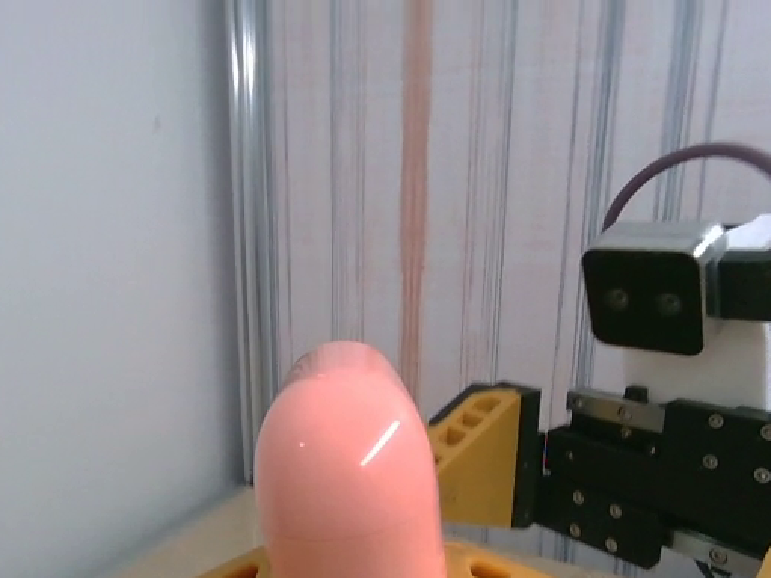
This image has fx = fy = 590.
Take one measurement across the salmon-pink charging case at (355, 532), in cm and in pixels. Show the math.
Physical size ≈ 2.0 cm
Edges: (266, 542), (440, 523)
Size in the image = sqrt((440 - 266)^2 + (542 - 523)^2) = 175 px
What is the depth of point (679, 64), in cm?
61.9
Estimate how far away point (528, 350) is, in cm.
74.4
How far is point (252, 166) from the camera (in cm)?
85.4
